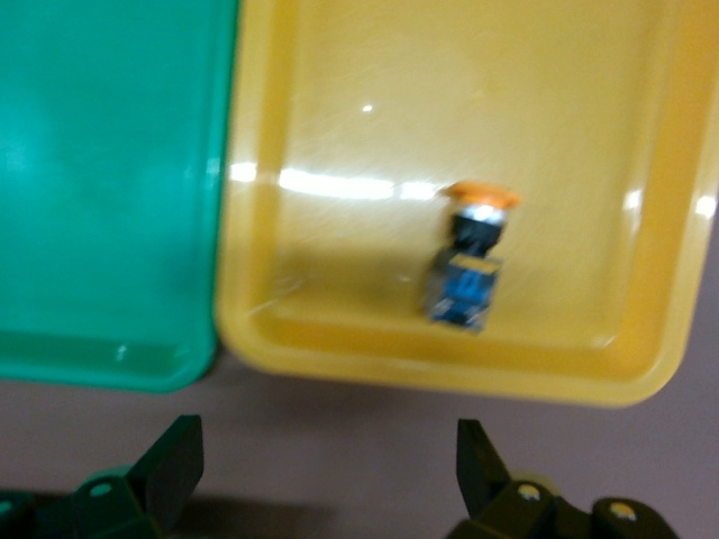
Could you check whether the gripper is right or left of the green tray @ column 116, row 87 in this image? right
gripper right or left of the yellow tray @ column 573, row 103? left
